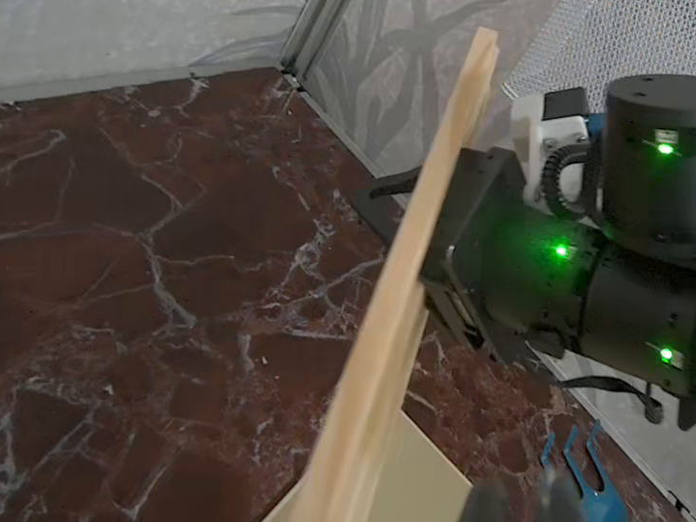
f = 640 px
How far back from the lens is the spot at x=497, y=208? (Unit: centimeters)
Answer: About 30.4 centimeters.
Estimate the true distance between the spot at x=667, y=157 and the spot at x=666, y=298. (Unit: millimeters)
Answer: About 61 millimeters.
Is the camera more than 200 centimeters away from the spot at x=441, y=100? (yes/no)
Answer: No.
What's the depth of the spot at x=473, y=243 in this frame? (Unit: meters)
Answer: About 0.298 meters.
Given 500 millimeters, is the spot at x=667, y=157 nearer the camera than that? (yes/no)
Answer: Yes.
